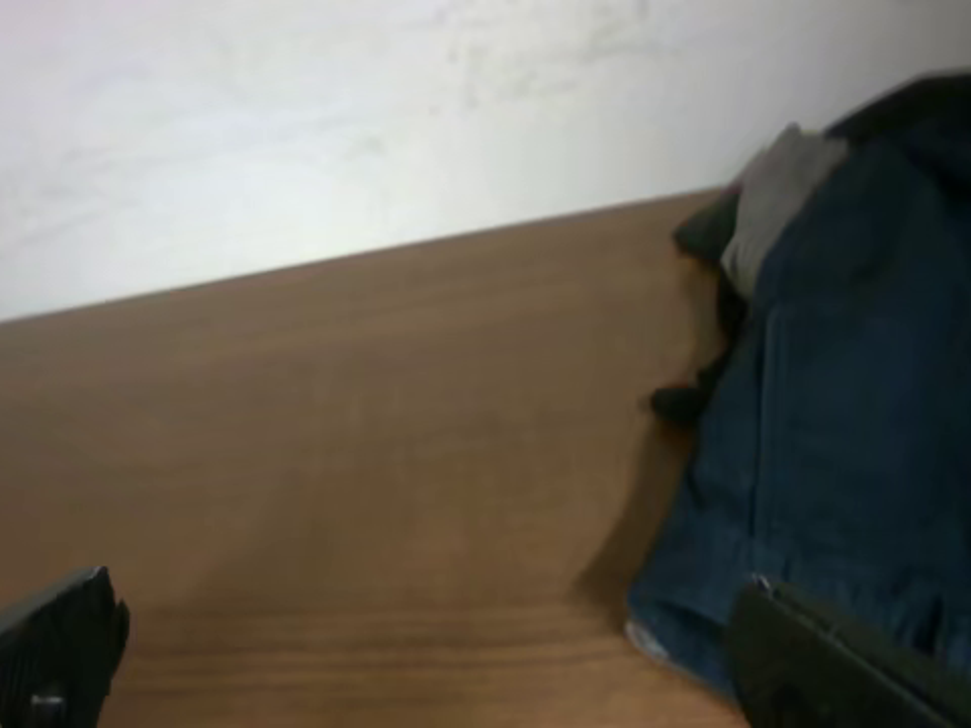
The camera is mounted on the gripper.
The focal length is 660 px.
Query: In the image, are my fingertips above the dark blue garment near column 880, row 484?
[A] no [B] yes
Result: A
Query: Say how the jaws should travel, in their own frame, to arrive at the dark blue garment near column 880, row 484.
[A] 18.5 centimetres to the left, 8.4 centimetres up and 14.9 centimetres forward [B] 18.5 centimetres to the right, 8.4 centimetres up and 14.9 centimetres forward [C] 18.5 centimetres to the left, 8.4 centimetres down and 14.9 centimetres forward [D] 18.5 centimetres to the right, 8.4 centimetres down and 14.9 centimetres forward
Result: D
